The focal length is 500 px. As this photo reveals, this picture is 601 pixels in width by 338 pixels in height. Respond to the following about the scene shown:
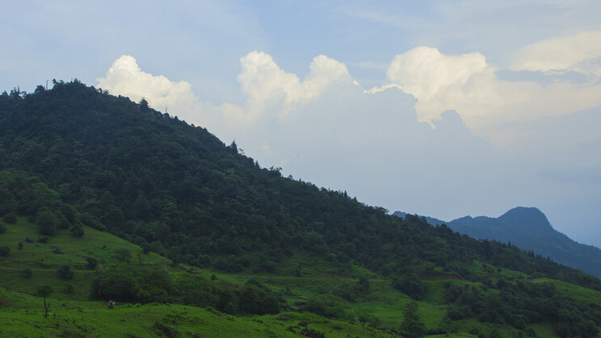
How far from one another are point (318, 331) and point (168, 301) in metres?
14.7

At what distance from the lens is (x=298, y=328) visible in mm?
46256

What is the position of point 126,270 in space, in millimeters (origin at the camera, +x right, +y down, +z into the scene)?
(-18107, 10496, 49772)

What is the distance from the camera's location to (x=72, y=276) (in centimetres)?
5544

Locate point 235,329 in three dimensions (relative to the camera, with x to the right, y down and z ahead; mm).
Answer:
(-5227, 12463, 38644)

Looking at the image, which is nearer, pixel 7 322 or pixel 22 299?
pixel 7 322

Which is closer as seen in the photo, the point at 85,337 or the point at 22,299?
the point at 85,337

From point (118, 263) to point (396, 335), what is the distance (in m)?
36.5

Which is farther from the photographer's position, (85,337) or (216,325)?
(216,325)

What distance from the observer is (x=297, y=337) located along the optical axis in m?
42.7

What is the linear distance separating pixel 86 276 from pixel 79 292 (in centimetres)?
582

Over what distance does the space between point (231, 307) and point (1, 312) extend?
26.2 meters

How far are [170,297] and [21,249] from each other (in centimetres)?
3143

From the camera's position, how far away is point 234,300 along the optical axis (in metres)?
54.7

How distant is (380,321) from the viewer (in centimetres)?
7778

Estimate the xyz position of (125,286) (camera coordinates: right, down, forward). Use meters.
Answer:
(-16.73, 11.19, 45.82)

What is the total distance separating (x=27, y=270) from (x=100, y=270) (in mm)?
8388

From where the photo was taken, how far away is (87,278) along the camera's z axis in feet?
181

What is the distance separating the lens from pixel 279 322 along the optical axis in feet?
155

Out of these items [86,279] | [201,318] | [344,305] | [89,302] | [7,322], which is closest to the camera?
[7,322]

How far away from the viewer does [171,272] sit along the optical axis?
7187 cm

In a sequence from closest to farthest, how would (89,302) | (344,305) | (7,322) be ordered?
(7,322), (89,302), (344,305)

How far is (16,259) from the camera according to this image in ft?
203
